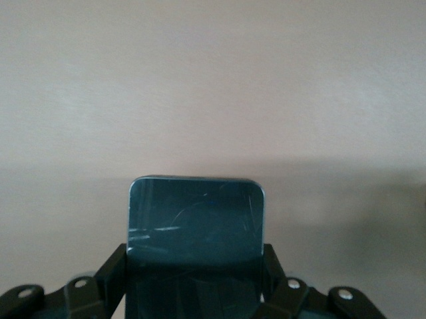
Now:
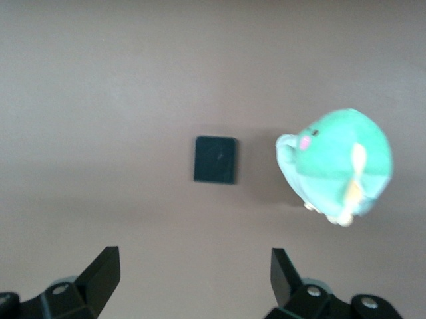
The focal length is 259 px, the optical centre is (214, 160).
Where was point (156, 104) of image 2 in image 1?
[167, 122]
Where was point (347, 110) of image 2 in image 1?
out of view
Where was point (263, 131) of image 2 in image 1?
[400, 180]
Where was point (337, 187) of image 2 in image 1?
out of view
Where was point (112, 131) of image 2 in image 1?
[62, 185]
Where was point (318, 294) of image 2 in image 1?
on the gripper
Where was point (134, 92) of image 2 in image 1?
[116, 97]
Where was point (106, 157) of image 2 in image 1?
[49, 245]
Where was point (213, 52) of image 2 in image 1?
[299, 10]
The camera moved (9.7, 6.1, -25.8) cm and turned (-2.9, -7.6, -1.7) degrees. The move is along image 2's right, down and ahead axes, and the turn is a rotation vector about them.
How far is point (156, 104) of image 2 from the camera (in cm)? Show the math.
Match in image 1: (167, 122)
Lens distortion: small
Without the rotation = (167, 122) rotated by (2.9, 7.6, 1.7) degrees = (203, 108)
Parallax in x = 203 − 156 = 47 px
Pixels from centre = 203 − 214 = -11 px
Depth = (focal length × move right − pixels from centre × move ahead) ÷ parallax = (259 × 9.7 − (-11) × (-25.8)) ÷ 47 = (2512.3 − 283.8) ÷ 47 = 2228.5 ÷ 47 = 47.4 cm
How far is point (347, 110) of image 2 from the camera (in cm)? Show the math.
Match in image 1: out of view, so can't triangulate
Depth by eye ≈ 28.9 cm
